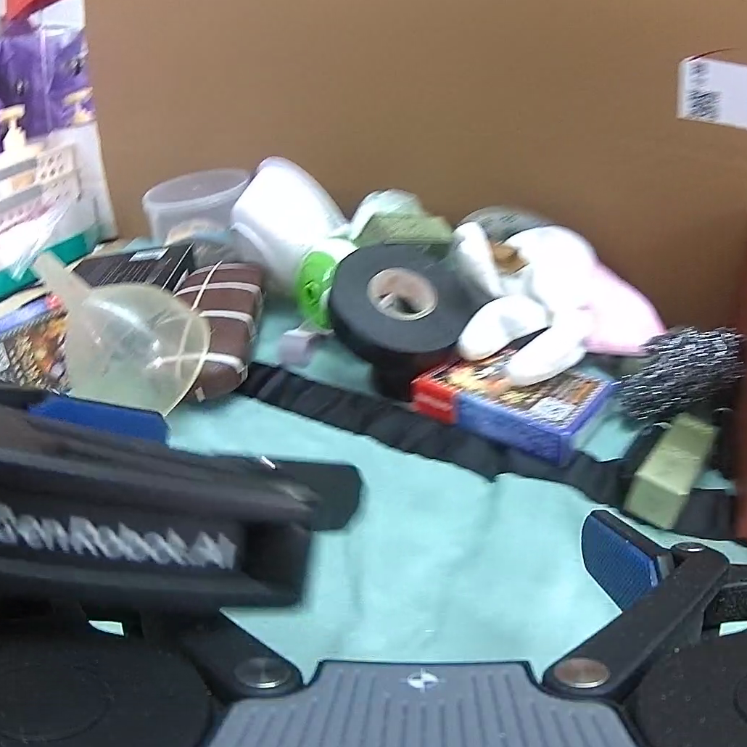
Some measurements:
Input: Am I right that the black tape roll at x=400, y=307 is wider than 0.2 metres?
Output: No
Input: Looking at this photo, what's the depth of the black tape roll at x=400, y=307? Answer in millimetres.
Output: That's 302 millimetres.
